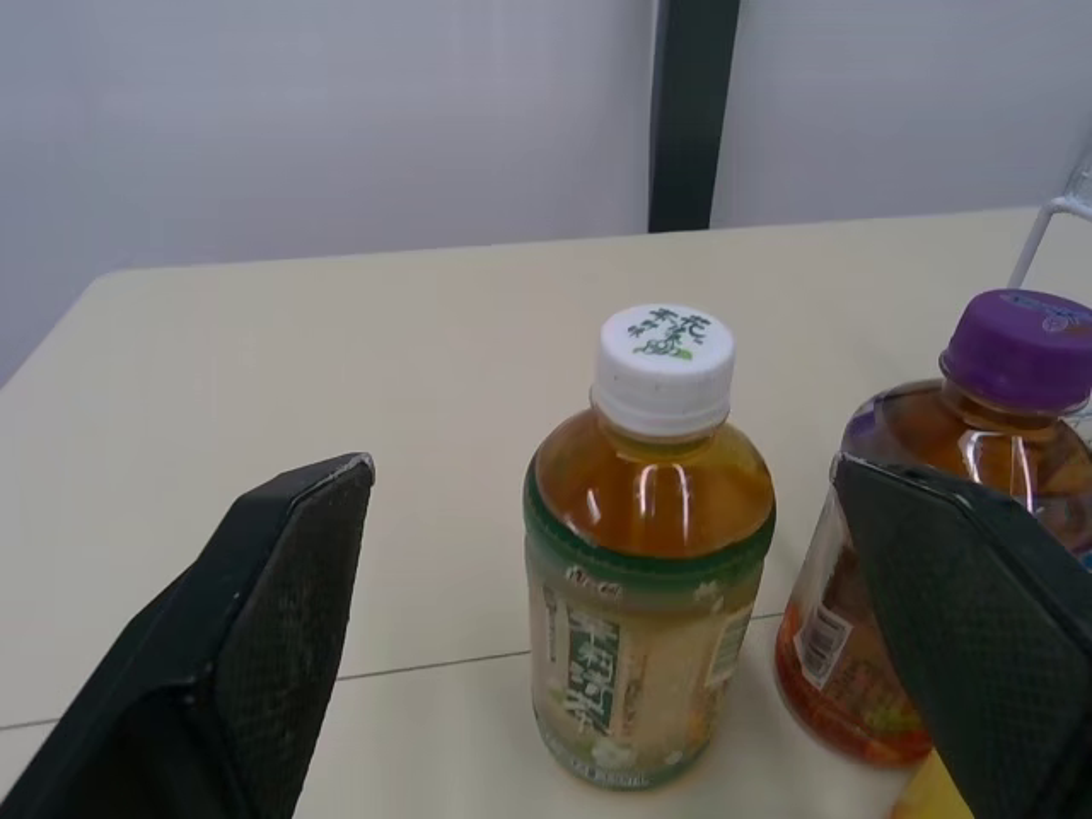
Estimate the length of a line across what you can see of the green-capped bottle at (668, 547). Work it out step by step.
Real size ≈ 5.9 cm
Opposite edges: (526, 547), (768, 547)
Apparent size = 768 − 526 = 242 px
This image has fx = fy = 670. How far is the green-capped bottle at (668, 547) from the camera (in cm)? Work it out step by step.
Distance from the camera = focal length × real size ÷ apparent size = 670 × 5.9 ÷ 242 = 16.3 cm
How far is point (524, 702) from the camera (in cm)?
23.9
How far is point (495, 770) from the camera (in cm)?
21.9
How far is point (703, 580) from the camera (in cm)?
15.1
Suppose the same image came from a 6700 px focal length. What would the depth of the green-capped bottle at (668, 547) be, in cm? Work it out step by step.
Distance from the camera = focal length × real size ÷ apparent size = 6700 × 5.9 ÷ 242 = 163.3 cm
